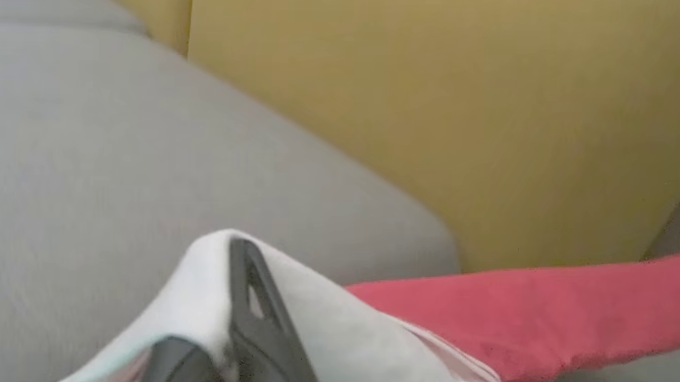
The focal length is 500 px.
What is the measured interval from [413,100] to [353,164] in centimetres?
12.7

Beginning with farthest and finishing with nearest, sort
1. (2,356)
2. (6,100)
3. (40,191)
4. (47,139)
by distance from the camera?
1. (6,100)
2. (47,139)
3. (40,191)
4. (2,356)

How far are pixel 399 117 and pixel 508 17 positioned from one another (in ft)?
0.65

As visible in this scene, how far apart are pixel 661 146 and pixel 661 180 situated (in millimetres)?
69

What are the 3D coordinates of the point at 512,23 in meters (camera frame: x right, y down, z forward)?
(0.204, -0.203, 0.676)

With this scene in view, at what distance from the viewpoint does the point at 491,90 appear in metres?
0.69

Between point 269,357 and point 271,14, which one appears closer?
point 269,357

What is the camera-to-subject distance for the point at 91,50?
958 mm

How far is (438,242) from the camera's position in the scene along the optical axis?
0.67m

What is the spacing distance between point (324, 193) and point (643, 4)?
388mm

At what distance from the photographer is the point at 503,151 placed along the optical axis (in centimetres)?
68.4

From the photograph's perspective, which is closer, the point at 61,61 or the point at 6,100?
the point at 6,100

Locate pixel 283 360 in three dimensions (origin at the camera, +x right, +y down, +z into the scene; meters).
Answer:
(-0.008, 0.025, 0.073)

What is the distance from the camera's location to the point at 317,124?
0.95m

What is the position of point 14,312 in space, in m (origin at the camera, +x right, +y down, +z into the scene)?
(-0.267, 0.101, 0.362)

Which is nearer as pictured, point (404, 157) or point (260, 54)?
point (404, 157)

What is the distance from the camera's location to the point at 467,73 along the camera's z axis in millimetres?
718

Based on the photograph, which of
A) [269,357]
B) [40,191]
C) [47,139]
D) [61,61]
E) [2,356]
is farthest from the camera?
[61,61]

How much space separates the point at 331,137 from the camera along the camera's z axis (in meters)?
0.92

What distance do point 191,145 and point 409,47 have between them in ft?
1.18

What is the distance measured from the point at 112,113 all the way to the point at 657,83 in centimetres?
65.6

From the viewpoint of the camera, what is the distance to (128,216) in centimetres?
46.7

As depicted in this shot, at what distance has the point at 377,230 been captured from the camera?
0.61 meters
